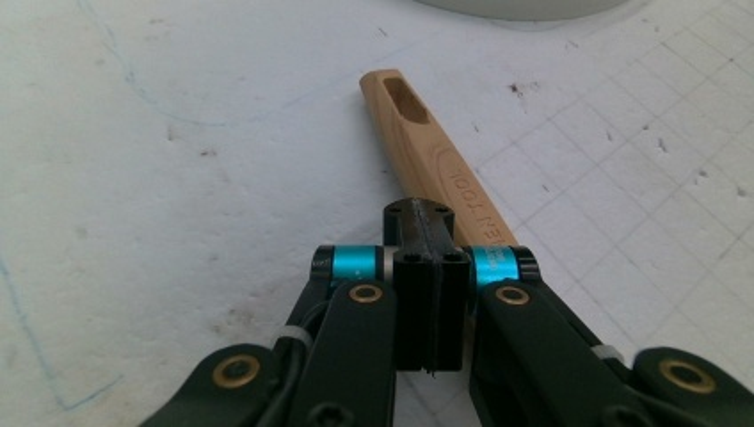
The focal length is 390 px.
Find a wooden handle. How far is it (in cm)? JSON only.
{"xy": [436, 175], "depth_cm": 10.7}
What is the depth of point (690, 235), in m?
0.13
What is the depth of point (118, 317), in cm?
10.1
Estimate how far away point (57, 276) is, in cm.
10.4
